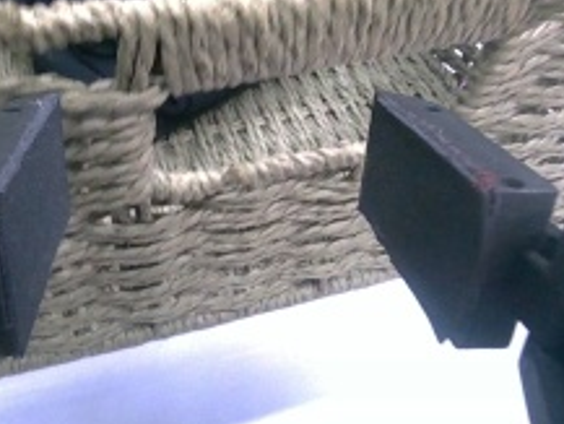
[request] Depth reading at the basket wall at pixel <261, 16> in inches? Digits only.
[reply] 3.9
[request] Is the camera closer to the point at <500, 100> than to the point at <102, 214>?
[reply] No.
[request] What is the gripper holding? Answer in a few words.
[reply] Nothing, its jaws are open
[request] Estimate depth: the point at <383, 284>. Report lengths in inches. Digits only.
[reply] 8.2
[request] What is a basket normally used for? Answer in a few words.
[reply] Storing or carrying things
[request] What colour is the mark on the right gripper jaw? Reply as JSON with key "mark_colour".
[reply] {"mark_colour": "red"}
